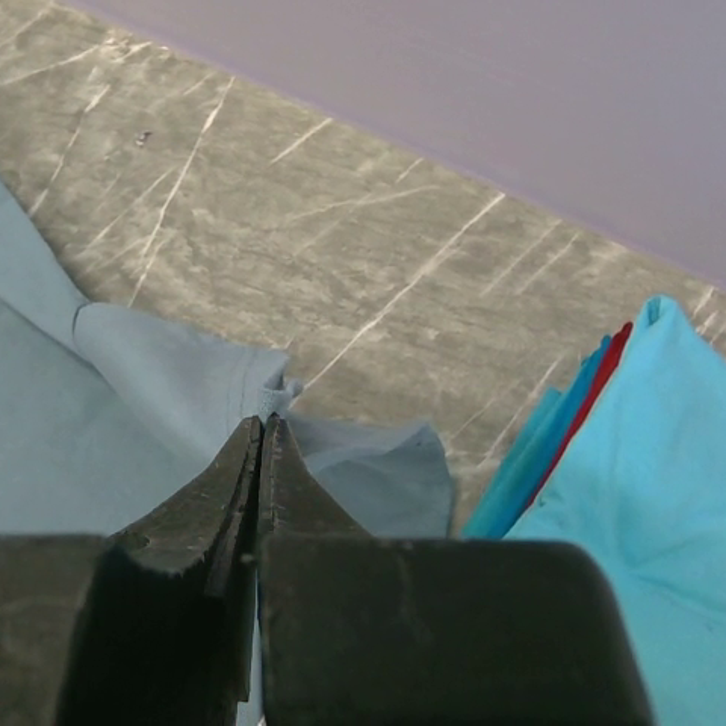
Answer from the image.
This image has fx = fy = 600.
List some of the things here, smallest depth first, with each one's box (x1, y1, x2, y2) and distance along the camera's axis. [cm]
1. red folded cloth: [526, 322, 632, 508], 35.8 cm
2. turquoise folded cloth: [463, 336, 611, 538], 37.0 cm

